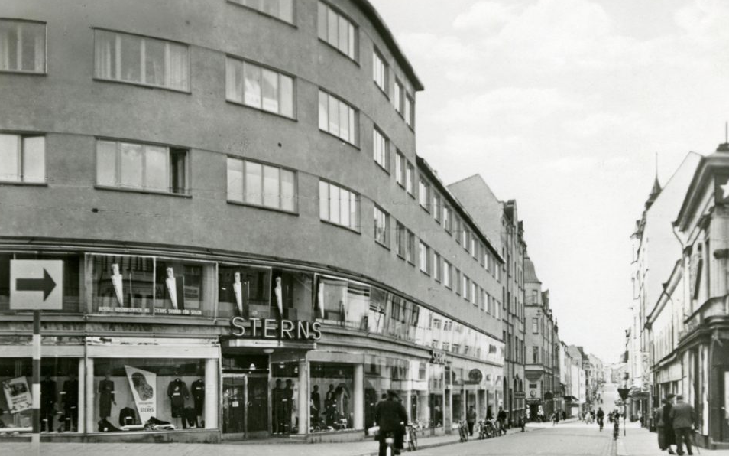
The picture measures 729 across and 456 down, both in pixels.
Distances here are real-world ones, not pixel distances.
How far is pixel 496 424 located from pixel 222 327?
103ft

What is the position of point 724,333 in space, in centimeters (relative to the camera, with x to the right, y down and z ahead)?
(1068, 314, 2761)

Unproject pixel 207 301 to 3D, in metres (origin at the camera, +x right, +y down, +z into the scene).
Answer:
(-4.58, 2.15, 27.39)

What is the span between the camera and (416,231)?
147ft

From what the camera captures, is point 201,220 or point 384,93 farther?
point 384,93

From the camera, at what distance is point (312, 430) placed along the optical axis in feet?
101

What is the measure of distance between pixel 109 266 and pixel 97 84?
492 centimetres

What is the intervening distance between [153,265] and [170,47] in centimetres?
625

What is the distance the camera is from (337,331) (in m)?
32.1

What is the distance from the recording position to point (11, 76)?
79.9 feet

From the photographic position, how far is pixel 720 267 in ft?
91.7

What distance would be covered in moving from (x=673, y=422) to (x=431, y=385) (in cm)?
2162

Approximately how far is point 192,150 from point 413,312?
18.4 m

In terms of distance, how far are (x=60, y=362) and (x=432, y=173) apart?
88.1ft

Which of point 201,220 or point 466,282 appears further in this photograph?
point 466,282

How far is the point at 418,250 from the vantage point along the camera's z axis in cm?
4499

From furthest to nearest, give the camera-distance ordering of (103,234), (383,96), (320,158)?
(383,96)
(320,158)
(103,234)

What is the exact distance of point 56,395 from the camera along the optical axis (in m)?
24.9

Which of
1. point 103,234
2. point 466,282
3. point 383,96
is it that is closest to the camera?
point 103,234

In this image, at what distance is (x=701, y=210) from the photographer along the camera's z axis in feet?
100

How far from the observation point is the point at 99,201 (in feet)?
83.8

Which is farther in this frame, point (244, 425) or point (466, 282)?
point (466, 282)

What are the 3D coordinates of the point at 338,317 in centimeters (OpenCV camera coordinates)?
(-91, 307, 3233)
